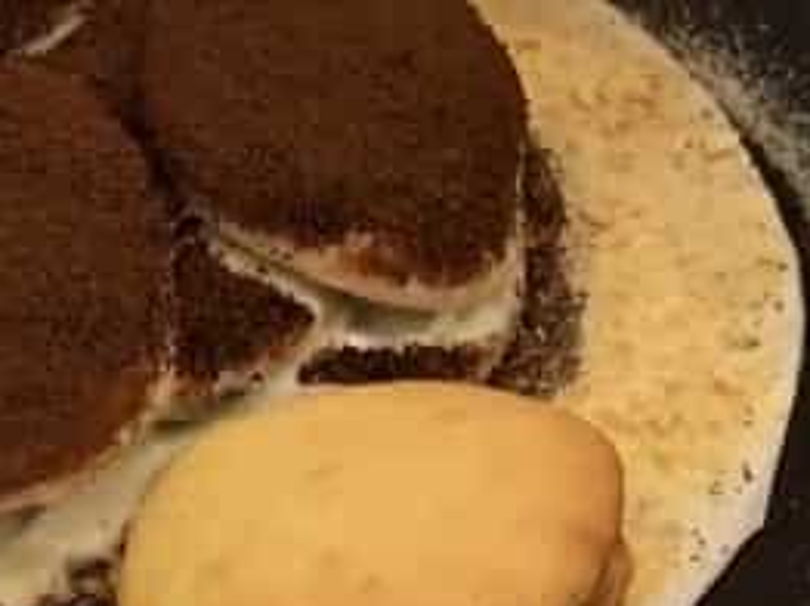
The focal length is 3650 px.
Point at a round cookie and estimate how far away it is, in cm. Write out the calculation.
Position in the image: (372, 545)
Opposite edges: (119, 601), (619, 490)
Apparent size = √((619 − 119)² + (601 − 490)²) = 512 px
Physical size ≈ 7.8 cm
Depth = focal length × physical size ÷ apparent size = 3650 × 7.8 ÷ 512 = 55.6 cm
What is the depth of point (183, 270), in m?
0.608
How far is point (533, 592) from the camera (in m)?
0.548
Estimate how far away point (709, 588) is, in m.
0.608
